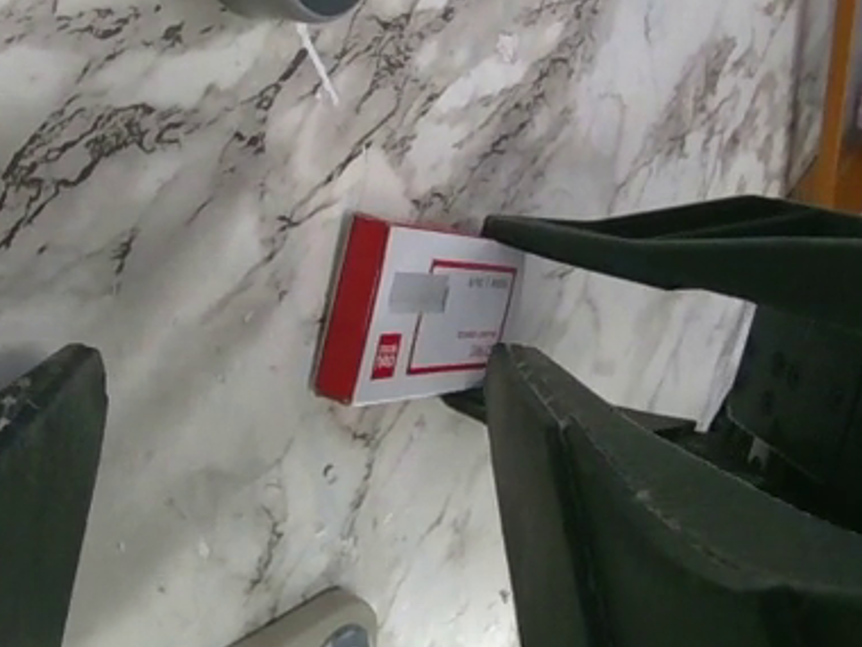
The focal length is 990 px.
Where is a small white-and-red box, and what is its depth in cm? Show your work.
Position in the image: (427, 282)
Endpoints: (401, 398), (437, 230)
Size in pixels = sqrt((437 - 401)**2 + (398 - 230)**2) = 172 px
Real size ~ 4.0 cm
Depth = focal length * real size / size in pixels = 990 * 4.0 / 172 = 23.0 cm
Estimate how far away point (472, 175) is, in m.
0.251
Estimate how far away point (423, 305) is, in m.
0.225
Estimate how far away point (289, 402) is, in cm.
20.6
